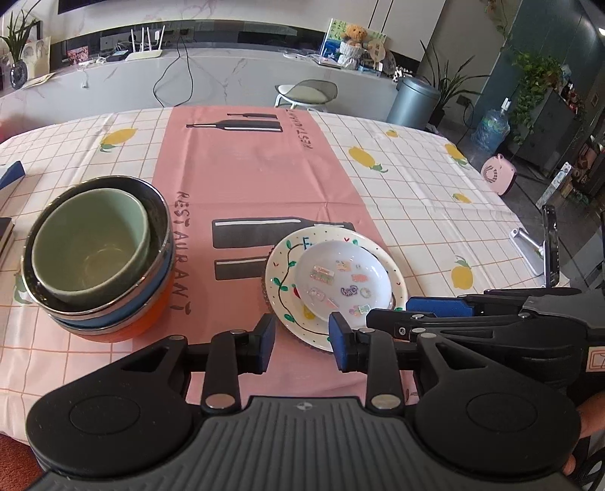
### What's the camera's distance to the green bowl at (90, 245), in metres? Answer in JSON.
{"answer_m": 0.181}

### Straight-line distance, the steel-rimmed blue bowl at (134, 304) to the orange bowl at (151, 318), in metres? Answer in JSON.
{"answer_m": 0.032}

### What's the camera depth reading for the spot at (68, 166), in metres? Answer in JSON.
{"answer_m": 0.305}

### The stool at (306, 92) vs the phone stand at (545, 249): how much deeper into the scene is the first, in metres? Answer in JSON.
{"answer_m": 0.828}

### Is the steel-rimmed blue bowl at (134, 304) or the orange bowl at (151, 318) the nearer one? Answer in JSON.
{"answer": "steel-rimmed blue bowl"}

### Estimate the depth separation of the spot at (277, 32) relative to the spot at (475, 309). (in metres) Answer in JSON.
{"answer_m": 1.103}

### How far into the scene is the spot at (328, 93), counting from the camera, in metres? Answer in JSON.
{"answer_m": 1.234}

